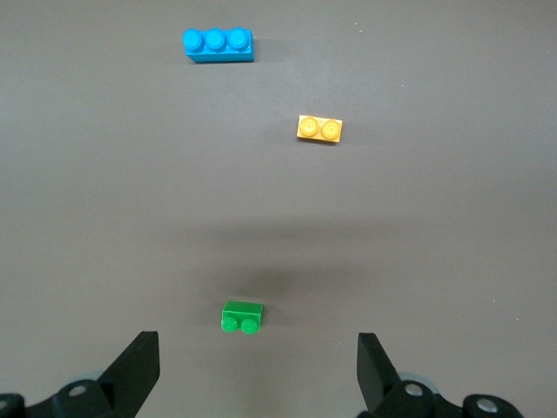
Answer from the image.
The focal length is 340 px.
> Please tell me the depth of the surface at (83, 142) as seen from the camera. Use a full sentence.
In camera coordinates, the surface at (83, 142) has a depth of 540 millimeters.
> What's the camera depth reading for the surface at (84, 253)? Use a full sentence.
Along the camera's viewing axis, the surface at (84, 253) is 575 millimeters out.
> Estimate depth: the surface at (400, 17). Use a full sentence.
From the viewpoint of this photo, the surface at (400, 17) is 490 millimeters away.
